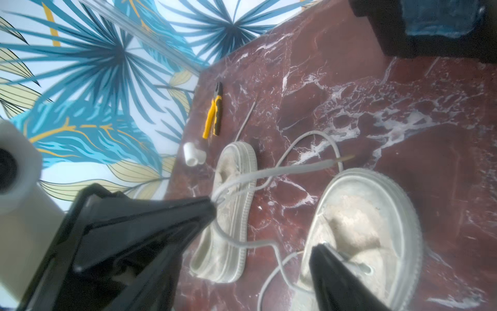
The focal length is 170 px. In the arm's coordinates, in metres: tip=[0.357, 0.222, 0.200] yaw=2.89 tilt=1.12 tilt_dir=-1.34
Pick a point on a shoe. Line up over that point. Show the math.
Shoe: pixel (365, 221)
Where the gripper would land: (337, 250)
Offset right in the image ≈ 0.032 m
Offset up in the image ≈ 0.026 m
Image right, in the arm's axes = (cos(yaw), sin(yaw)) = (cos(2.89), sin(2.89)) = (-0.969, 0.249)
Image up, in the arm's axes = (-sin(yaw), cos(yaw)) = (-0.249, -0.969)
Move = offset right × image right + offset up × image up = 0.032 × (-0.969, 0.249) + 0.026 × (-0.249, -0.969) = (-0.037, -0.017) m
Goal = tip + move = (0.357, 0.222) + (-0.037, -0.017) = (0.320, 0.205) m
Distance to move = √((-0.037)² + (-0.017)²) = 0.041 m
Lined up before moving (within 0.02 m)? 0.041 ≥ 0.02, so no
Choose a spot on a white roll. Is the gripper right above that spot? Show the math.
White roll: pixel (195, 156)
Where the gripper would land: (337, 250)
Offset right in the image ≈ -0.336 m
Offset up in the image ≈ 0.213 m
Image right, in the arm's axes = (cos(yaw), sin(yaw)) = (cos(2.89), sin(2.89)) = (-0.969, 0.249)
Image up, in the arm's axes = (-sin(yaw), cos(yaw)) = (-0.249, -0.969)
Move = offset right × image right + offset up × image up = -0.336 × (-0.969, 0.249) + 0.213 × (-0.249, -0.969) = (0.273, -0.290) m
Goal = tip + move = (0.357, 0.222) + (0.273, -0.290) = (0.630, -0.068) m
Distance to move = √(0.273² + (-0.290)²) = 0.398 m
Lined up (within 0.02 m)? 0.398 ≥ 0.02, so no
